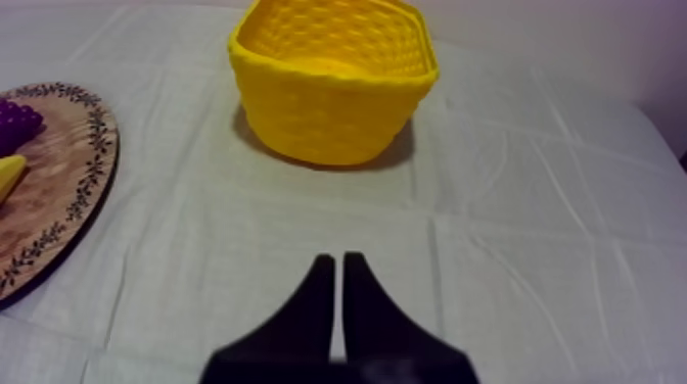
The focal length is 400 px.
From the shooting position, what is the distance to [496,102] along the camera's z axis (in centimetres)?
51.4

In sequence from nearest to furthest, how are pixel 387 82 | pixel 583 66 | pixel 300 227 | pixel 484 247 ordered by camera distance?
pixel 387 82, pixel 300 227, pixel 484 247, pixel 583 66

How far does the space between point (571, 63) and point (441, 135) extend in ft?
1.318

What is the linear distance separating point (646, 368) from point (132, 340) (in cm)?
44.1

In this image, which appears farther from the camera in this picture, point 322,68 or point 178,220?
point 322,68

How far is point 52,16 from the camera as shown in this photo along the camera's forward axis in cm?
48.4

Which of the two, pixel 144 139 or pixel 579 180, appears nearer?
pixel 144 139

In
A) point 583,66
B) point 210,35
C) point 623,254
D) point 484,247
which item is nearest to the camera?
point 484,247

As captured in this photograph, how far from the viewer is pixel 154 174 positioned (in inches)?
12.68

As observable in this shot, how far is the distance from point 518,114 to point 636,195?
20.8 centimetres

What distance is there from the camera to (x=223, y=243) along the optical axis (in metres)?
0.293

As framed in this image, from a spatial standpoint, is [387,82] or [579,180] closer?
[387,82]

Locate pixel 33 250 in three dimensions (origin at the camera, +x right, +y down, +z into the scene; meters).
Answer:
(-0.253, 0.045, 0.234)

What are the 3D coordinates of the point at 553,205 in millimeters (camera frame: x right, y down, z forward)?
(219, 13, 399)

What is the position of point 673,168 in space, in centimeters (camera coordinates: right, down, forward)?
(57.0, -4.6, 54.2)

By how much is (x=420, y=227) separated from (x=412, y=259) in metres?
0.037

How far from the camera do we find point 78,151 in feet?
1.021

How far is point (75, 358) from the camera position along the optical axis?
204 mm

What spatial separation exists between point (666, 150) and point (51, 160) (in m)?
0.925

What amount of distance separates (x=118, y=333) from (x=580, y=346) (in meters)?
0.366

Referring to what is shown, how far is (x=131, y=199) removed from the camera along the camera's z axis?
30.0cm

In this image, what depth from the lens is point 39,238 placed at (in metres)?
0.243

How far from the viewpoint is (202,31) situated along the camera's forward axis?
499 millimetres
